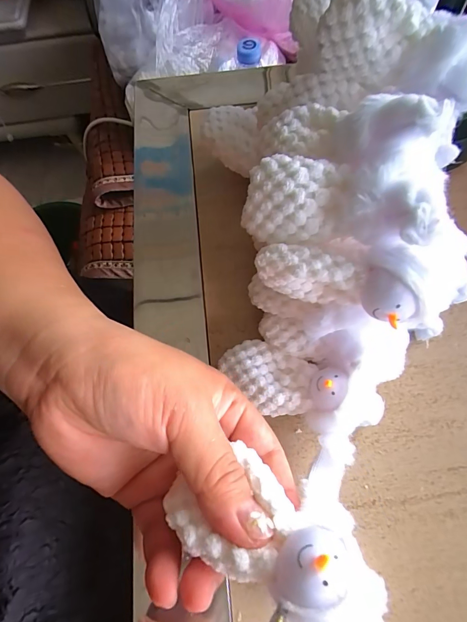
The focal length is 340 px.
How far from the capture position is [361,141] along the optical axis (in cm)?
14.8

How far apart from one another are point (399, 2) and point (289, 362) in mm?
176

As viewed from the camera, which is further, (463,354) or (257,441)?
(463,354)

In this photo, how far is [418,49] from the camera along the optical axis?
0.525 ft

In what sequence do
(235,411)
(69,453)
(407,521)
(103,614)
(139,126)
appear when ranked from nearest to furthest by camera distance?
(69,453), (235,411), (407,521), (103,614), (139,126)

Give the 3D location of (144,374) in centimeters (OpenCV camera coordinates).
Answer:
(-3.4, 2.4, 13.2)

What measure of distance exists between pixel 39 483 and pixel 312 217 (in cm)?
20.6

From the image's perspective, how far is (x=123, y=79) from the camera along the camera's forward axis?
2.049ft

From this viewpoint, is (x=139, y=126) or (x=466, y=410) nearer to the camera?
(x=466, y=410)

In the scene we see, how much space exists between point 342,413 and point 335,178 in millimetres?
113

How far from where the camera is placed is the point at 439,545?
0.180 meters

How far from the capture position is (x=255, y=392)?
0.192 m

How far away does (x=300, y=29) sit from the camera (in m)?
0.217

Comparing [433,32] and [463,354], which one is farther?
[463,354]

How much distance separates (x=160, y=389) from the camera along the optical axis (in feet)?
0.426

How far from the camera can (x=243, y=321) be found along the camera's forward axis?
23.1 centimetres

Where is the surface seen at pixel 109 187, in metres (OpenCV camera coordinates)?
(-0.209, -0.208, 0.578)

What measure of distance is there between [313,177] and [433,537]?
19.4cm

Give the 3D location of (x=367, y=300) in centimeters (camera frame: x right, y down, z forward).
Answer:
(5.7, -0.5, 14.5)

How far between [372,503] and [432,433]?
54 millimetres

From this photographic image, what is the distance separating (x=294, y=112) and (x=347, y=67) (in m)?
0.037

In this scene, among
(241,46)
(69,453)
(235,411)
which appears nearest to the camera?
(69,453)

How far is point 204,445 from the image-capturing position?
126mm
